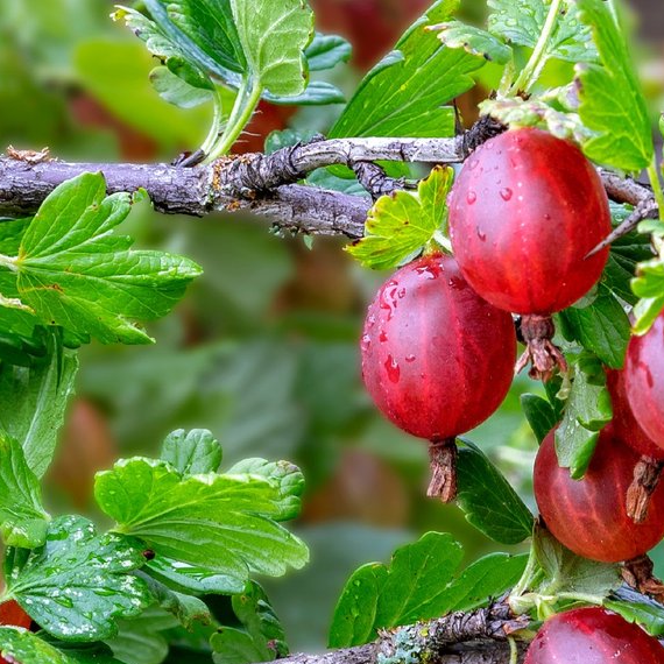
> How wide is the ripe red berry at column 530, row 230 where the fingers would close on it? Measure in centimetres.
approx. 1.7 cm
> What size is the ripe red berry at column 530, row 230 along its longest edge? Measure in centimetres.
approx. 2.7 cm
